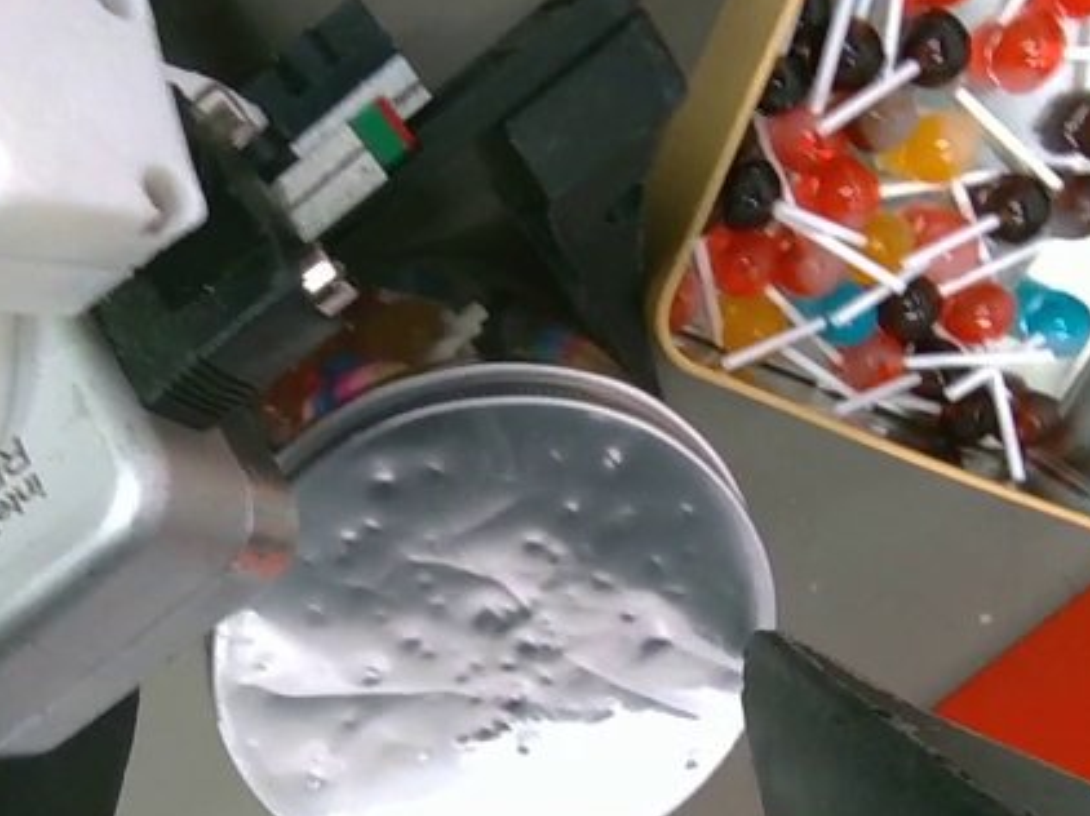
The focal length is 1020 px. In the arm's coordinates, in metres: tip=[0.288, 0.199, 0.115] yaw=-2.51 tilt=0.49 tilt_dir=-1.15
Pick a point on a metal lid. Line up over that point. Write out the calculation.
Metal lid: at (484, 680)
Going straight down, the gripper lands at: (438, 651)
Gap right in the image ≈ 0.007 m
Gap up in the image ≈ -0.005 m
Image right, in the arm's axes = (cos(yaw), sin(yaw)) = (cos(-2.51), sin(-2.51)) = (-0.807, -0.590)
Image up, in the arm's axes = (-sin(yaw), cos(yaw)) = (0.590, -0.807)
Move = gap right * image right + gap up * image up = 0.007 * (-0.807, -0.590) + (-0.005) * (0.590, -0.807) = (-0.009, 0.000) m
Goal = tip + move = (0.288, 0.199) + (-0.009, 0.000) = (0.279, 0.199) m
Length of the move = sqrt((-0.009)^2 + 0.000^2) = 0.009 m
Already lined up (within 0.02 m)? 0.009 < 0.02, so yes
